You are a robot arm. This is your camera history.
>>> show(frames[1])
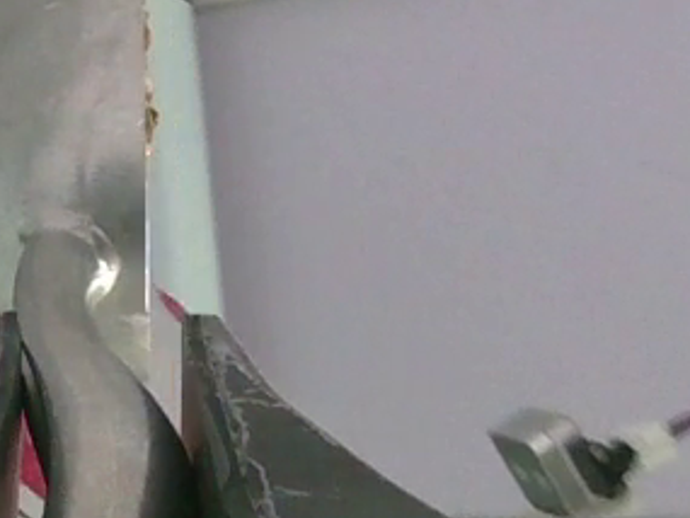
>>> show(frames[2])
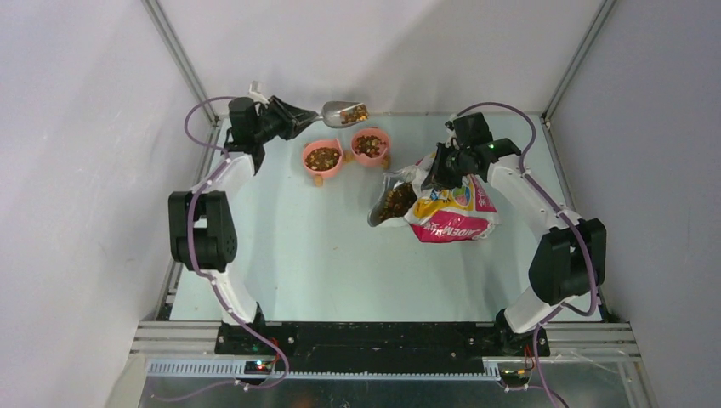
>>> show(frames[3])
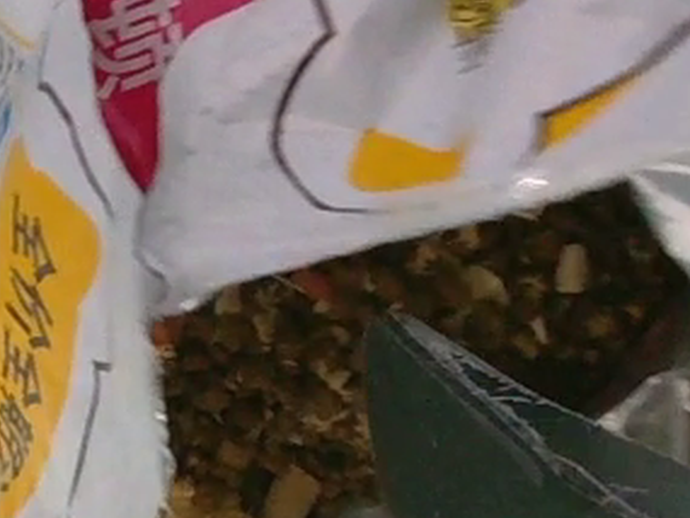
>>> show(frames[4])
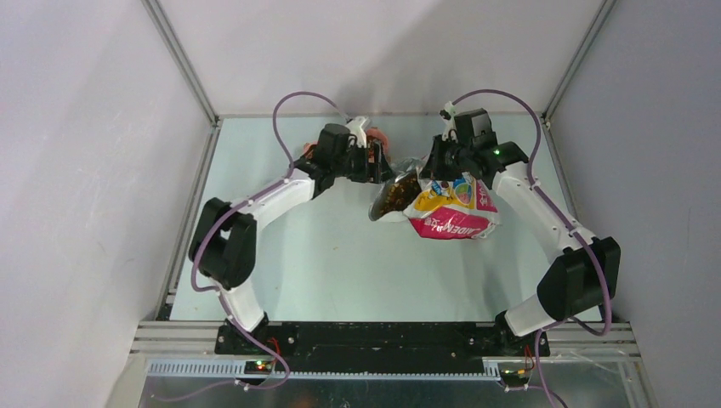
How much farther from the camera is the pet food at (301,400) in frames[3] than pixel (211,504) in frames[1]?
15.2 centimeters
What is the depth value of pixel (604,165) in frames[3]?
approx. 13.2 centimeters
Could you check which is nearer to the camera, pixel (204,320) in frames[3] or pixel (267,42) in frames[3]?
pixel (267,42) in frames[3]
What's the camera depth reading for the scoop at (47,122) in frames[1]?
approx. 16.3 centimeters
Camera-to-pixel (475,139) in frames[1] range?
approx. 91.5 centimeters
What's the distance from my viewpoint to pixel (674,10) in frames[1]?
approx. 88.1 centimeters
